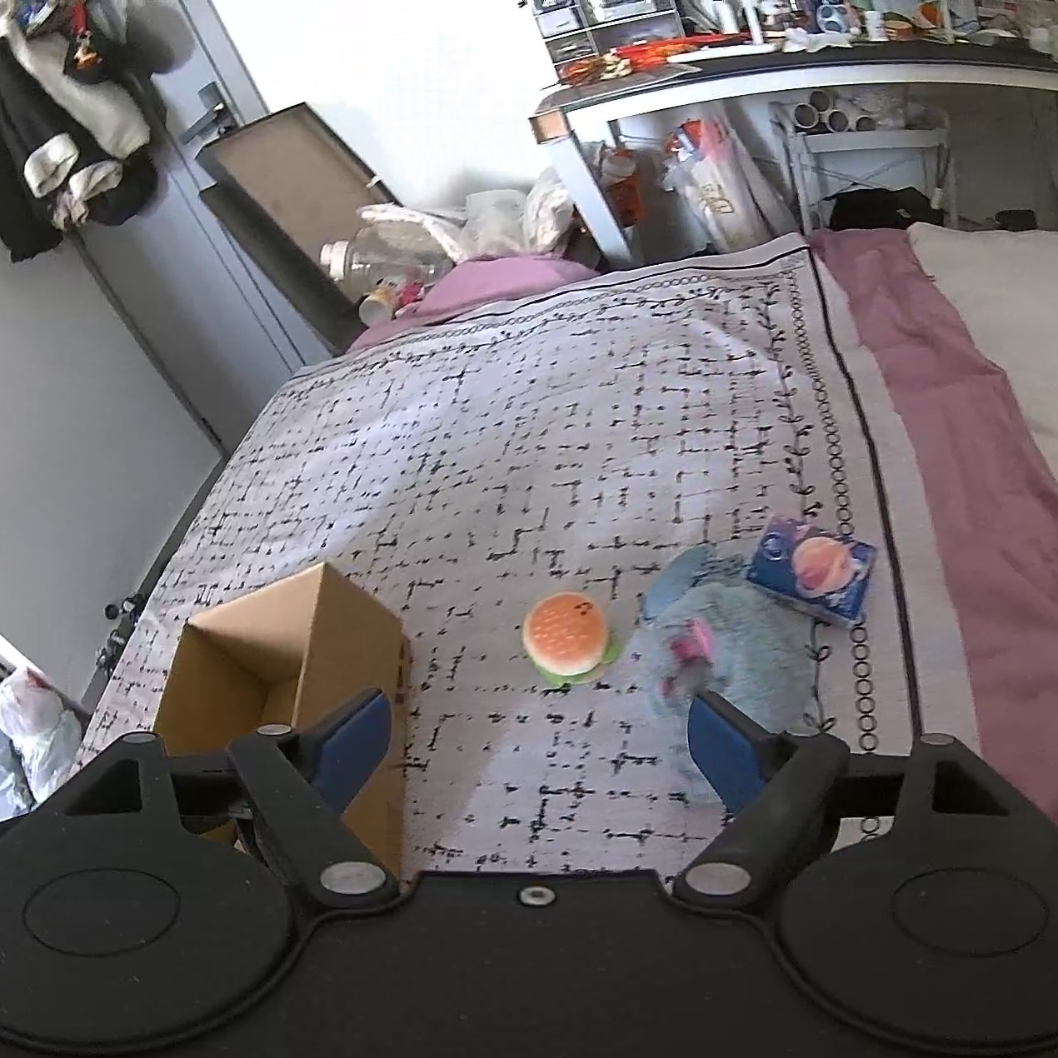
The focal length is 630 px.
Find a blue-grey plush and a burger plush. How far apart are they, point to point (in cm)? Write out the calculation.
Blue-grey plush: pixel (735, 657), depth ≈ 26.5 cm
Burger plush: pixel (566, 637), depth ≈ 34.8 cm
Difference in the image plane ≈ 7.2 cm
Depth difference = 34.8 - 26.5 = 8.3 cm
Total distance = √(difference in the image plane² + depth difference²) = √(7.2² + 8.3²) = 11.0 cm
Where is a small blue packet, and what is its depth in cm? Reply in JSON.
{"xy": [811, 569], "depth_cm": 33.3}
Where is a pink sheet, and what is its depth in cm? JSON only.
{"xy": [960, 466], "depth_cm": 34.2}
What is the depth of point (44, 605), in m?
1.19
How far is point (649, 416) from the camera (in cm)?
49.9
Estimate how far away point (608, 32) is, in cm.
71.1
